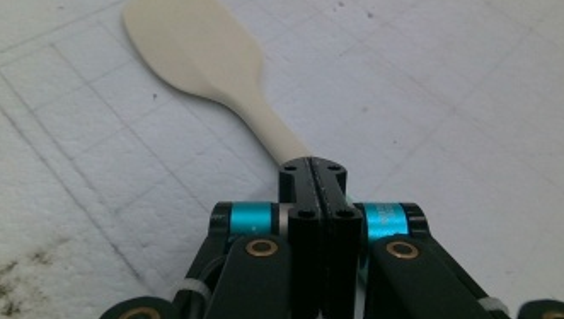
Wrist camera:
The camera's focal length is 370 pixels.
What is the true 3D distance from point (133, 133) to the cream blade at pixel (198, 45), in millimetres? -> ~47 millimetres.
What is the true 3D distance from point (63, 309) to point (77, 82), in millimetres? -> ~75 millimetres.
What is the true 3D distance from point (385, 200) to point (140, 246), in millimetres? -> ~76 millimetres.
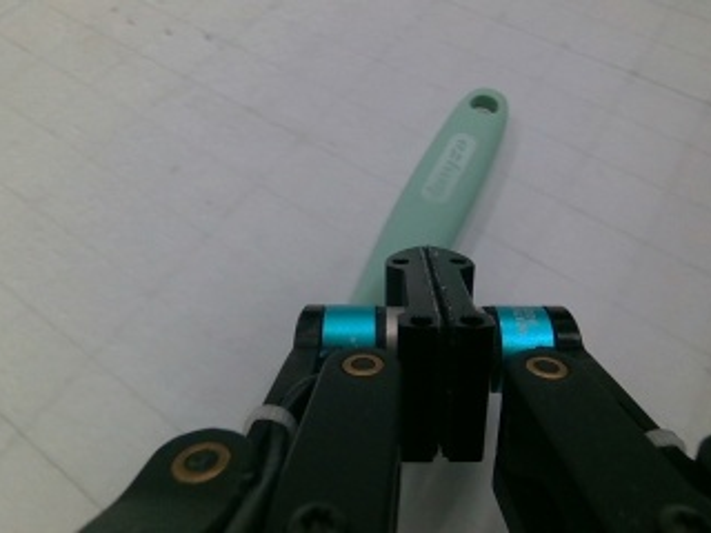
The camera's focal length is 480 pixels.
What is the true 3D distance from the mint-green tool handle at pixel (443, 174) to point (534, 212), in millimetres? -> ~26 millimetres.
What is the true 3D distance from point (25, 423) to point (432, 61), in millimetres? -> ~147 millimetres.
What is the true 3D distance from point (303, 189) to point (692, 398), in millimetres? -> ~106 millimetres.
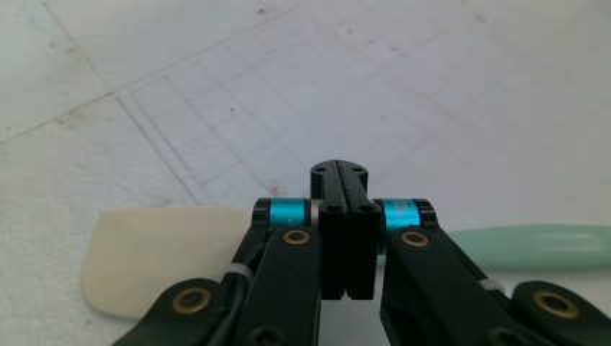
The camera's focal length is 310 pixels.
What is the true 3D distance from the cream blade at pixel (154, 260) to the green handle at pixel (520, 245), in millimetres? -> ~130 millimetres.
What is the true 3D distance from point (261, 133) to point (397, 139), in millimetres? -> ~65 millimetres.
What is the true 3D distance from point (154, 154) to point (536, 25), in millimetres? -> ~250 millimetres.
